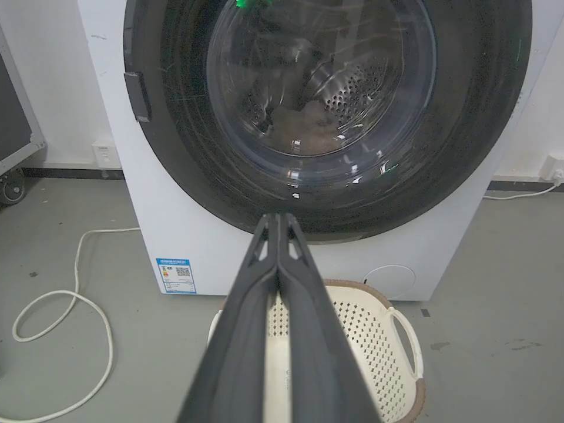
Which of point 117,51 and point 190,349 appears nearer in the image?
point 117,51

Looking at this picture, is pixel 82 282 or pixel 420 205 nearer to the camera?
pixel 420 205

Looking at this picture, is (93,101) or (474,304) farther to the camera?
(93,101)

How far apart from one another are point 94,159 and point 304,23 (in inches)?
39.17

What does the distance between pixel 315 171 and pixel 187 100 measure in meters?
0.218

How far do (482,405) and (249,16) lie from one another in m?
0.747

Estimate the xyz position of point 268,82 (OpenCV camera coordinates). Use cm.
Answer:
(-1.9, -19.1, 42.7)

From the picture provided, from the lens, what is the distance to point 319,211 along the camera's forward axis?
0.438 m

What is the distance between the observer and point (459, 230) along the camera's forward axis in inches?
20.63

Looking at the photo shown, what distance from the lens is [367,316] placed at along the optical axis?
524 millimetres

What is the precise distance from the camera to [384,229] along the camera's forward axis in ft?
1.490

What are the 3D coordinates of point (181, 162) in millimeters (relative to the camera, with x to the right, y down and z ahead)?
(-146, -72, 420)

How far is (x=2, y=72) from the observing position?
85.5cm

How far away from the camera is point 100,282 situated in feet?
2.245

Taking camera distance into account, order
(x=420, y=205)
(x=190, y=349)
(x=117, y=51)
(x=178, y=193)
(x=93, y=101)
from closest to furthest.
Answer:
(x=117, y=51), (x=420, y=205), (x=178, y=193), (x=190, y=349), (x=93, y=101)

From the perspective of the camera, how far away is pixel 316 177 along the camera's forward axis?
0.463m

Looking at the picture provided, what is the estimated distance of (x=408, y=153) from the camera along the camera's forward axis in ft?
1.348

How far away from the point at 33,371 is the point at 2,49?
95.3 centimetres

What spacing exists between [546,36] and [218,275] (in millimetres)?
643

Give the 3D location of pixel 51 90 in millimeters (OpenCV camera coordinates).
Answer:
(-762, -403, 932)

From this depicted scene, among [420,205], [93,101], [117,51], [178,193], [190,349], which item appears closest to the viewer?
[117,51]

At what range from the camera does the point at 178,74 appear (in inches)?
14.72

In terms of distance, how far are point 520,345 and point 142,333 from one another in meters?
0.818
